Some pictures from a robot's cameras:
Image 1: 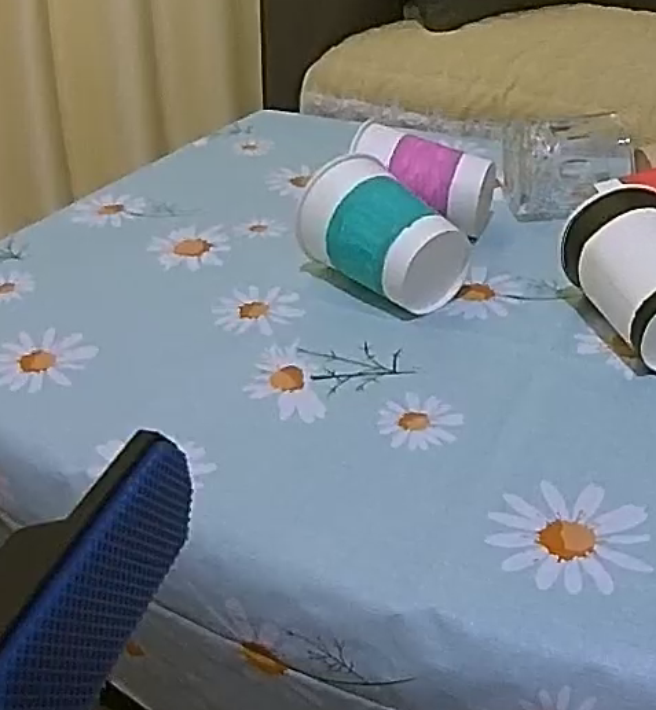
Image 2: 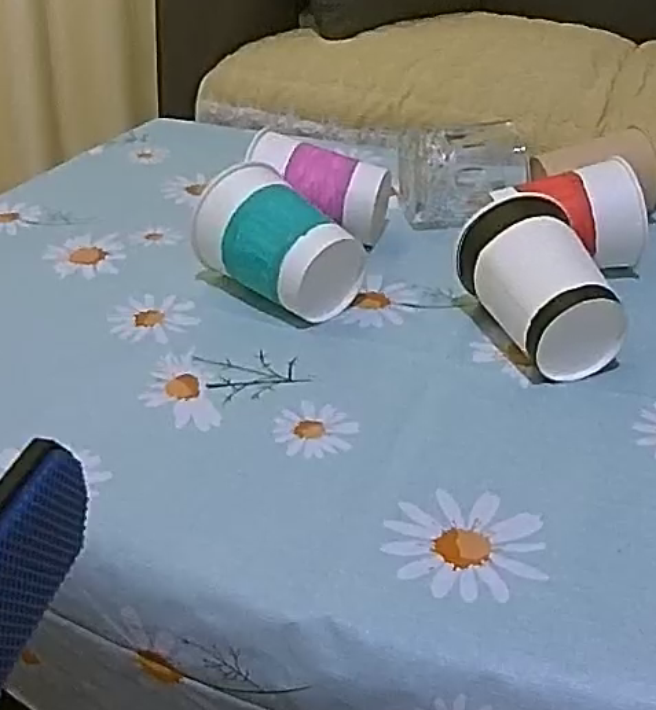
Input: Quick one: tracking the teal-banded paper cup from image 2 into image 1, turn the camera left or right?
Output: right
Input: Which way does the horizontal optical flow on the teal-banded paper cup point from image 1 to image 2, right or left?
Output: left
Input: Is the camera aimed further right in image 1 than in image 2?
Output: no
